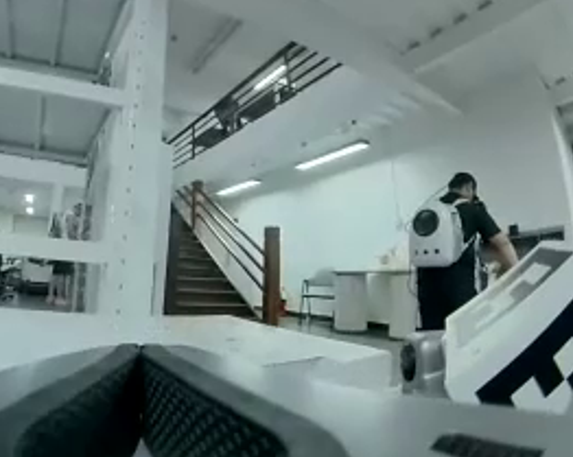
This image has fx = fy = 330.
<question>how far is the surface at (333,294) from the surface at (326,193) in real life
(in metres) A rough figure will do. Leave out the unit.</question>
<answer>1.4</answer>
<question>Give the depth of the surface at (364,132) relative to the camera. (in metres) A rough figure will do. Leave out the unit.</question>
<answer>4.6</answer>
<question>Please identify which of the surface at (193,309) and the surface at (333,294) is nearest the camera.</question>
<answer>surface at (193,309)</answer>
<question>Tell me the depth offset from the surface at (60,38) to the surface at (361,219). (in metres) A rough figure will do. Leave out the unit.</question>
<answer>3.7</answer>
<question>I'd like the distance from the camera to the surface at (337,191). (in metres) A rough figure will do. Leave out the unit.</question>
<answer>4.9</answer>
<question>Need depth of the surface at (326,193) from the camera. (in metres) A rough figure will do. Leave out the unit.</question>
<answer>5.0</answer>
